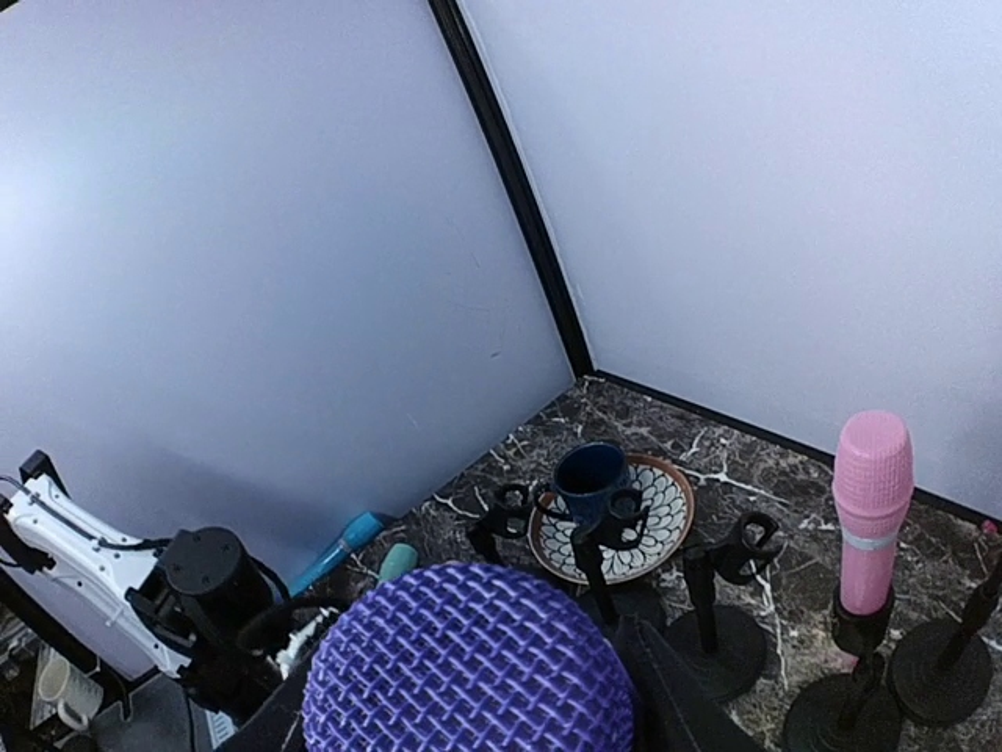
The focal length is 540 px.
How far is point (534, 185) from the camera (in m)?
0.822
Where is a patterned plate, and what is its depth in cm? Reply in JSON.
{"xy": [666, 489], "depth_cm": 63.9}
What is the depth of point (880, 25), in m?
0.288
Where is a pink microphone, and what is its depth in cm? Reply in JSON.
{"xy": [874, 481], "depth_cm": 20.3}
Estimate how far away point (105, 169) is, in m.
0.513
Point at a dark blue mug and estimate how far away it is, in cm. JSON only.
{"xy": [592, 470], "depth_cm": 65.1}
